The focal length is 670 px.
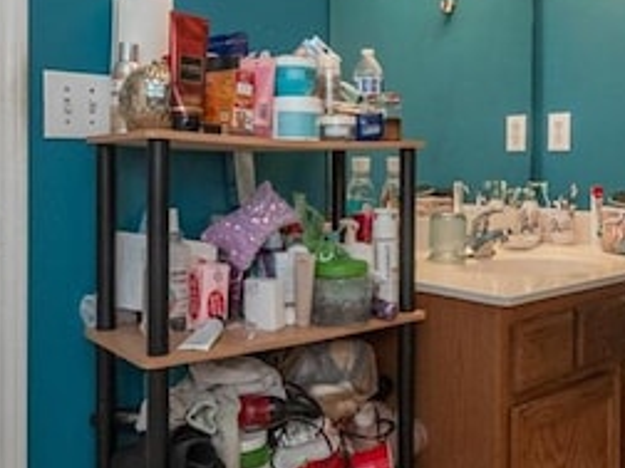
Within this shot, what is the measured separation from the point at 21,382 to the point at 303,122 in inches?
27.8

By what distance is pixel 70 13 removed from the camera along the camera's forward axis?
50.8 inches

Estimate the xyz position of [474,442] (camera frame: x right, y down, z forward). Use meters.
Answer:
(0.33, 0.41, 1.37)

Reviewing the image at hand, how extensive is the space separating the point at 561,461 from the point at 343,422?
1.59 ft

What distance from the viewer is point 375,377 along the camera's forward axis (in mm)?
1484

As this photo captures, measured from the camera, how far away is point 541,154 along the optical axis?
2259 millimetres

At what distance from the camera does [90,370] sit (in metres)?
1.40

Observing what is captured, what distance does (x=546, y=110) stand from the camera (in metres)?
2.23

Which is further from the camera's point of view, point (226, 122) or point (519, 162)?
point (519, 162)

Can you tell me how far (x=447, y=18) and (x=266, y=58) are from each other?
3.04ft

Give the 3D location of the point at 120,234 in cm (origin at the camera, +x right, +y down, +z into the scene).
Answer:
(-36, -1, 130)

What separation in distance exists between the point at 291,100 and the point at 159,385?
0.54 m

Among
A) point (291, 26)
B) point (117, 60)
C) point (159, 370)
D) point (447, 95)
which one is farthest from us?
point (447, 95)

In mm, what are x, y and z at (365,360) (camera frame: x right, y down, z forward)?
(122, 266, 1467)

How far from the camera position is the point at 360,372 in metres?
1.46

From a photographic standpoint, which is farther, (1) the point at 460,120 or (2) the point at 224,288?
(1) the point at 460,120

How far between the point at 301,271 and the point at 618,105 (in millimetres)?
1356

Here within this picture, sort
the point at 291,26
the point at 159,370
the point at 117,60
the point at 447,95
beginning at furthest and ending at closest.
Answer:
the point at 447,95
the point at 291,26
the point at 117,60
the point at 159,370

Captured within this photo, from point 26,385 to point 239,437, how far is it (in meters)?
0.42

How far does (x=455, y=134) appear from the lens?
2.04 metres

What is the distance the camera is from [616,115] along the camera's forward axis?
2053mm

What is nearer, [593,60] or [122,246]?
[122,246]

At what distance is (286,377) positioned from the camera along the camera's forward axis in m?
1.45
